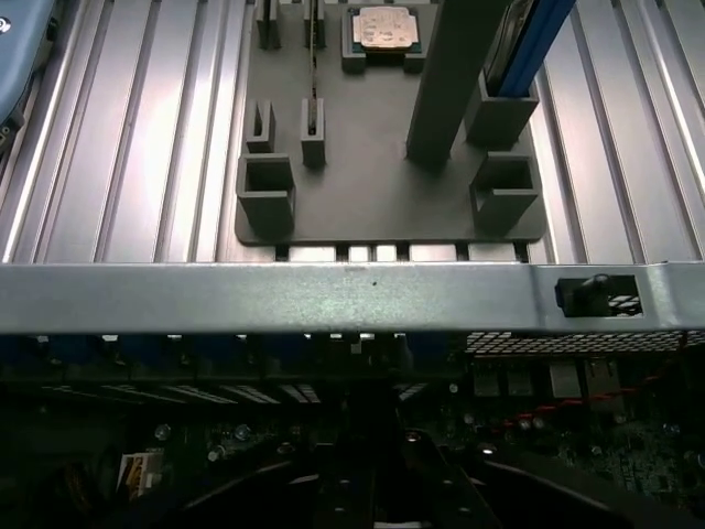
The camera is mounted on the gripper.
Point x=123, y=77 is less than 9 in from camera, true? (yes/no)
no

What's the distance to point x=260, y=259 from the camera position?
285 mm

